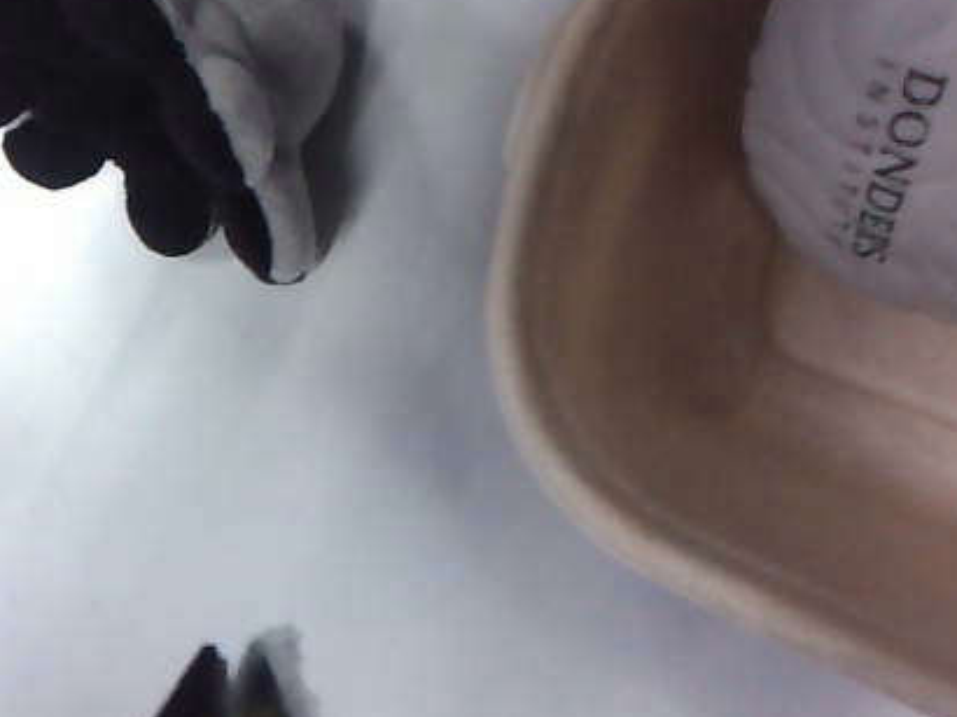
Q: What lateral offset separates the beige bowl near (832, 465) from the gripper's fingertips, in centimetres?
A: right by 8.9
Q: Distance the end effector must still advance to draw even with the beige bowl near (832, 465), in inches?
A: 2.7
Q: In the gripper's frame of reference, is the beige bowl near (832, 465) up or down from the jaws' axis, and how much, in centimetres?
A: down by 4.0
